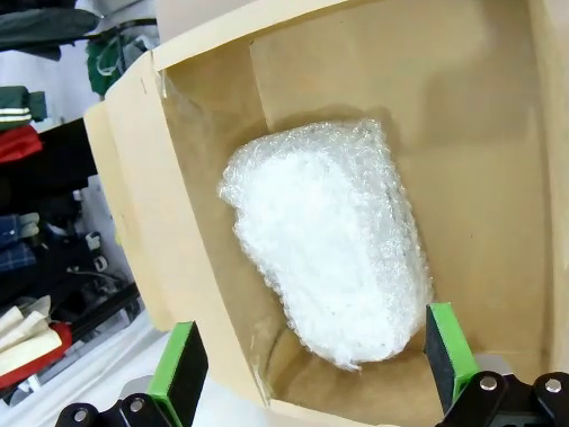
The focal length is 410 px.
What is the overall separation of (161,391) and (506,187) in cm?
20.3

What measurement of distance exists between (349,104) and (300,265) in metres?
0.103

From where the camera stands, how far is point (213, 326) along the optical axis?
26.2 cm

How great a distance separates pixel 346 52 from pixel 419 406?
0.225 meters

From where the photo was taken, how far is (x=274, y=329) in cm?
27.8

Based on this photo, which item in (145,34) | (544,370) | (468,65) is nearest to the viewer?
(468,65)

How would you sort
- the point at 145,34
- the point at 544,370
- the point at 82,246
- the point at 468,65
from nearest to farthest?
the point at 468,65
the point at 544,370
the point at 145,34
the point at 82,246

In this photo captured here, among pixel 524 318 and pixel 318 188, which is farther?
pixel 524 318

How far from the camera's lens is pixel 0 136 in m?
0.904

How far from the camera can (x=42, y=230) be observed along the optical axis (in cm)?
112.1

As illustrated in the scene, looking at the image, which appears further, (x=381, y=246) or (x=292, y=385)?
(x=292, y=385)

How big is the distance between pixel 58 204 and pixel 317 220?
93.93 inches

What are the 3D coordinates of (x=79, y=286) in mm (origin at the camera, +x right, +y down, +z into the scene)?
(-1175, 418, 2117)

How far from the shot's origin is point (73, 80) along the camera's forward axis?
6.103ft

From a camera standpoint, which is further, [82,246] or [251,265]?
[82,246]

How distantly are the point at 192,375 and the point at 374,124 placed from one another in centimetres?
16.0

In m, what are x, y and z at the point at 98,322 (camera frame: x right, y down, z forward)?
(-0.753, 0.439, 1.496)

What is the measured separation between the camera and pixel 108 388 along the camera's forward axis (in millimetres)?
1330

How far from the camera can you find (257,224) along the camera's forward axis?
216 mm

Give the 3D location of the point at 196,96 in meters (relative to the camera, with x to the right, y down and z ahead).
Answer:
(-0.051, -0.067, 0.225)

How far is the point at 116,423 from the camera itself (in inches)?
3.70

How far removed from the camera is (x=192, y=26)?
0.287m

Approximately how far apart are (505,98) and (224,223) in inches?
6.99
